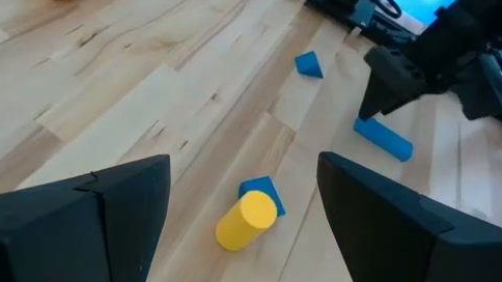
left or right for the yellow cylinder
Right for the yellow cylinder.
Measure the gap from the fingertips to the blue block at (369, 128). Report lengths in cm.
roughly 37.2 centimeters
If I want the jaws centered on the yellow cylinder vertically in the wrist view, how far up or down do I go? Report lengths in cm.
Offset is 10.4 centimeters down.
Depth estimate for the yellow cylinder, please. Report lengths in cm.
About 24.7 centimeters.
